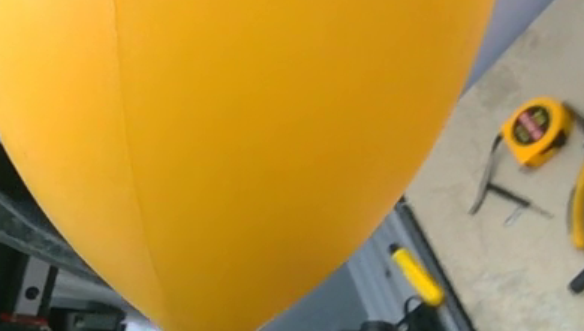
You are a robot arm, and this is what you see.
Of the spot at pixel (131, 77) and the spot at pixel (343, 307), which is a longer way from the camera?
Answer:
the spot at pixel (343, 307)
Which is closer to where the photo was taken from, the spot at pixel (53, 90) or the spot at pixel (294, 292)?
Answer:
the spot at pixel (53, 90)
Work out how far the spot at pixel (343, 307) is from the spot at pixel (339, 180). Round it.
Answer:
approx. 0.73 metres
What is the true 3D distance from the spot at pixel (202, 69) to the spot at pixel (53, 90)? Round it.
Answer:
approx. 0.02 metres
Roughly how far is the spot at pixel (294, 292) from the spot at pixel (2, 98) in the actual scene? Round it.
Answer:
approx. 0.05 metres
What distance separates the spot at pixel (2, 98) from the camera? Round it.
Answer:
approx. 0.08 metres
